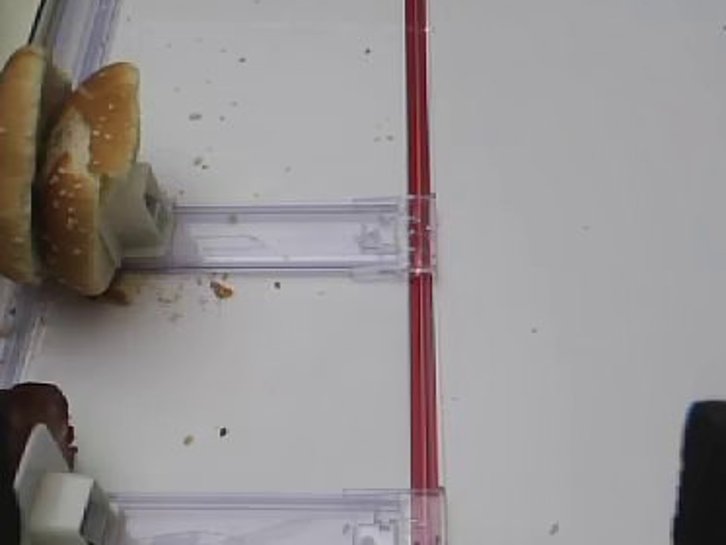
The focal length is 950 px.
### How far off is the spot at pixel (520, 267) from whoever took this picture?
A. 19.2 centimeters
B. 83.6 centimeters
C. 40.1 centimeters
C

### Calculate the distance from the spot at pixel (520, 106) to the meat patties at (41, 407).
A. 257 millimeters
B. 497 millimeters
A

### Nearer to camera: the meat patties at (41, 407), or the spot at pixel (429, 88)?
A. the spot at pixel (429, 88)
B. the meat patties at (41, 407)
B

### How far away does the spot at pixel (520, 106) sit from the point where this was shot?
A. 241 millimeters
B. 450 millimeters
B

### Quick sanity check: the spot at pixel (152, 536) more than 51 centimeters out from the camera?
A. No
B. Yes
A

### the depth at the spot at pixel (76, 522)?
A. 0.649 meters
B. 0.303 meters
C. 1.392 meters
B

